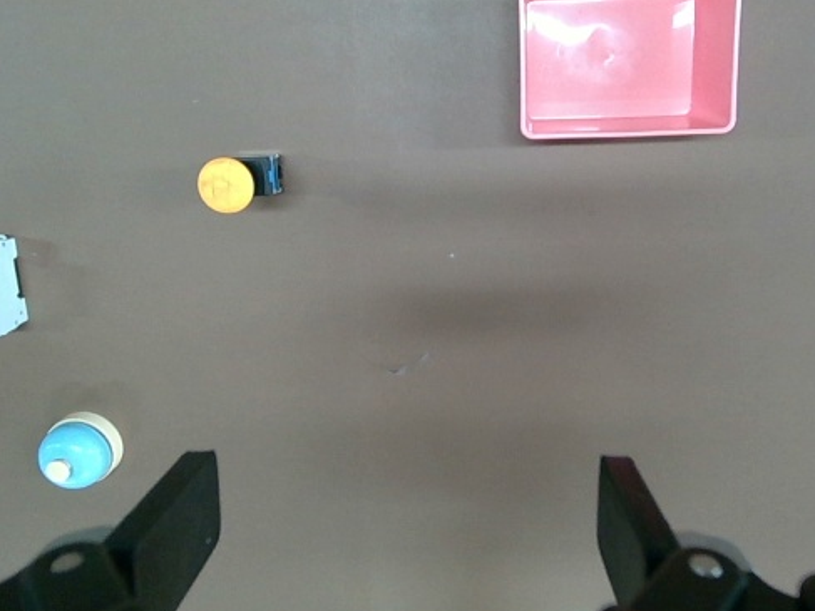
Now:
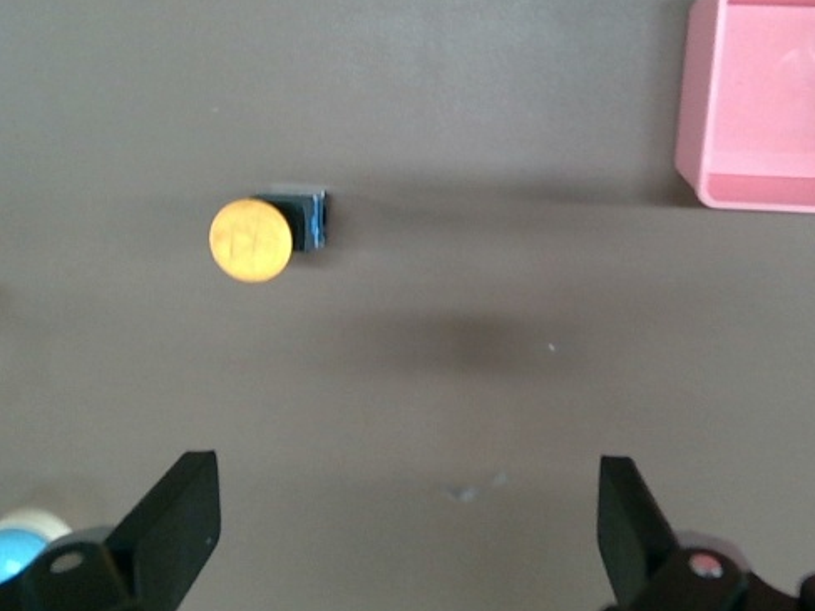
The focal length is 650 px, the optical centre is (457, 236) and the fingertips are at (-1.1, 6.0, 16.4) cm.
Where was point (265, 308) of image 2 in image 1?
[243, 242]
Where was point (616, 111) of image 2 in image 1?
[479, 80]
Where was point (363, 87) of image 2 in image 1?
[300, 77]
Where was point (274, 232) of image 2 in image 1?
[241, 178]
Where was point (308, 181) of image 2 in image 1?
[266, 147]
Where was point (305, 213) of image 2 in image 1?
[263, 167]
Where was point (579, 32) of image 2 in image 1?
[448, 26]
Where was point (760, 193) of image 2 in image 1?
[572, 129]
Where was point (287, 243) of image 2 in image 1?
[250, 184]
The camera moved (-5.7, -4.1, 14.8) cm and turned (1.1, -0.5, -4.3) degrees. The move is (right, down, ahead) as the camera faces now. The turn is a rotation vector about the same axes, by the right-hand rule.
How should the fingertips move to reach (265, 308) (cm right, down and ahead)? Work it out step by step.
In image 1: (243, 242)
Lens distortion: small
Corrected for the turn = (243, 242) rotated by (-1.1, 0.5, 4.3) degrees = (249, 239)
Shift in y = 239 - 308 = -69 px
Pixels from centre = 239 - 236 = 3 px
Depth = (focal length · move down - pixels from centre · move ahead) / shift = (650 · (-4.1) - 3 · 14.8) / (-69) = (-2665 - 44.4) / (-69) = -2709.4 / (-69) = 39.3 cm
Right of the camera = (x - centre x) · depth / focal length = (265 - 457) · 39.3 / 650 = -11.6 cm
Down from the camera = (y - centre y) · depth / focal length = (308 - 236) · 39.3 / 650 = 4.4 cm
From the fingertips = (right, down, depth) - fingertips = (-11.6, 4.4, 39.3) - (-1.1, 6.0, 16.4) = (-10.5, -1.6, 22.9) cm
Is that point where the fingertips would close? no
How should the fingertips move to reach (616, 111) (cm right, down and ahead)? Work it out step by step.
In image 1: (479, 80)
Lens distortion: small
Corrected for the turn = (479, 80) rotated by (-1.1, 0.5, 4.3) degrees = (496, 95)
Shift in x = 496 - 616 = -120 px
Pixels from centre = 496 - 457 = 39 px
Depth = (focal length · move right - pixels from centre · move ahead) / shift = (650 · (-5.7) - 39 · 14.8) / (-120) = (-3705 - 577.2) / (-120) = -4282.2 / (-120) = 35.7 cm
Right of the camera = (x - centre x) · depth / focal length = (616 - 457) · 35.7 / 650 = 8.7 cm
Down from the camera = (y - centre y) · depth / focal length = (111 - 236) · 35.7 / 650 = -6.9 cm
From the fingertips = (right, down, depth) - fingertips = (8.7, -6.9, 35.7) - (-1.1, 6.0, 16.4) = (9.8, -12.9, 19.3) cm
Is that point where the fingertips would close? no
